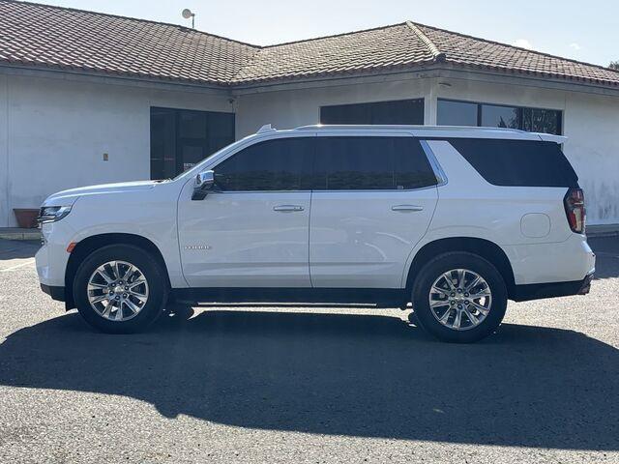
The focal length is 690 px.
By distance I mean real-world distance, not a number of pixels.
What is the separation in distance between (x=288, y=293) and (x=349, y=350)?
83cm

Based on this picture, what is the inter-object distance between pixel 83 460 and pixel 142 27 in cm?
2189

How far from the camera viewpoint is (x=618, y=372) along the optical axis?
5.68 metres

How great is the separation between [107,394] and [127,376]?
0.45 metres

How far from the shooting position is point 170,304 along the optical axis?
715 cm

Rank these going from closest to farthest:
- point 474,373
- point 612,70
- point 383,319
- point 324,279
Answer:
point 474,373 → point 324,279 → point 383,319 → point 612,70

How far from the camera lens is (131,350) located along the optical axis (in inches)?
244

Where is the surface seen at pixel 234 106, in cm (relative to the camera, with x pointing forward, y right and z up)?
(2053, -222, 372)

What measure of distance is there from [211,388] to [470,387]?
1956 mm

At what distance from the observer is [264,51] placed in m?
24.2

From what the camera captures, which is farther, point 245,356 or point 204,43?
point 204,43

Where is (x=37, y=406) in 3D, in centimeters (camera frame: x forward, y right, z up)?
(470, -185, -119)

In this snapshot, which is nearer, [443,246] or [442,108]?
[443,246]

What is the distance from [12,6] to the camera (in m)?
21.2

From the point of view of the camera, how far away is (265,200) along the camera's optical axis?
6.69 m

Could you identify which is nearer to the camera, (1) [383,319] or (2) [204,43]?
(1) [383,319]

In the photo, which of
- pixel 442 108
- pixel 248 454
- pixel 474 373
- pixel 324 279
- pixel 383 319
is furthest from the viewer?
pixel 442 108

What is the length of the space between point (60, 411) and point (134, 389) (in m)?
0.62

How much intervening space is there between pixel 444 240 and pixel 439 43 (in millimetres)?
12203

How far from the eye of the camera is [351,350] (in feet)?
20.8

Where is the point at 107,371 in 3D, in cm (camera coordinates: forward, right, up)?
(554, -162, -112)

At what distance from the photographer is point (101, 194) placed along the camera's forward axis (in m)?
6.77

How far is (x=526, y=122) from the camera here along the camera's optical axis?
59.0 ft
